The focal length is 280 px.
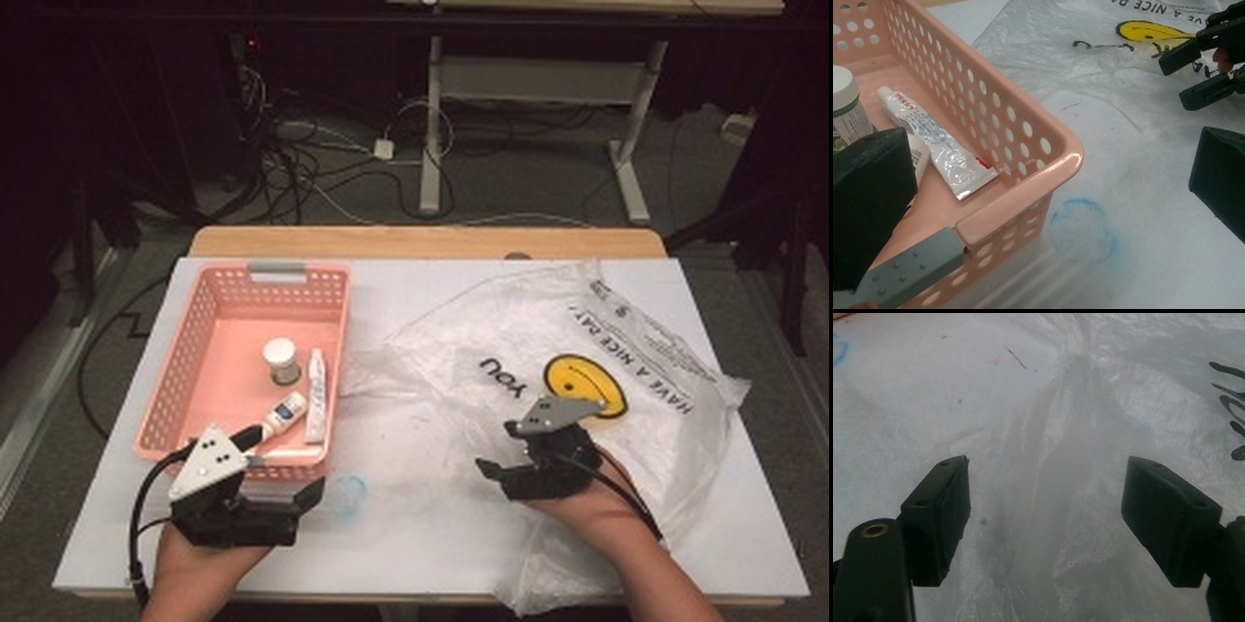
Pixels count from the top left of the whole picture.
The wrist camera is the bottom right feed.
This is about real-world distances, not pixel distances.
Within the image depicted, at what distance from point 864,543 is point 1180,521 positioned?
0.077 meters

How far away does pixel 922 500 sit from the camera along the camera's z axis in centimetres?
7.2

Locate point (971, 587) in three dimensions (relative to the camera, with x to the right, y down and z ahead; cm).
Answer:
(-2.5, 4.5, 10.3)

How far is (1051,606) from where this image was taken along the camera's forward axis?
0.333ft

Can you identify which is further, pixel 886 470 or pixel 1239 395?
pixel 1239 395

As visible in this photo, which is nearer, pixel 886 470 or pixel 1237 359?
pixel 886 470

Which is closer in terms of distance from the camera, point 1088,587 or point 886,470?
point 1088,587

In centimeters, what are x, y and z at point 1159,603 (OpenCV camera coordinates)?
(4.4, 4.9, 10.3)

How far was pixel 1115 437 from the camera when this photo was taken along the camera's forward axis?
14.1cm

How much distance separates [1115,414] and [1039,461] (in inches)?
1.96

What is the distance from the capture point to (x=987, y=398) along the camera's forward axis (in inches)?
6.01

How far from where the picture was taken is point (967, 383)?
15.8 cm

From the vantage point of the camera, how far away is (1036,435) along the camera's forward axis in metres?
0.140

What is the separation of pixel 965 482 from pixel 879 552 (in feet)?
0.130

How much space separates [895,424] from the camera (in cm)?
14.1

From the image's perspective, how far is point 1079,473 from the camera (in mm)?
129

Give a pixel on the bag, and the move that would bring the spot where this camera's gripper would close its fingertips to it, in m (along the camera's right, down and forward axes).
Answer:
(1061, 442), offset (0.008, -0.021, 0.026)

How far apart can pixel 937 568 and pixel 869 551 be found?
19mm
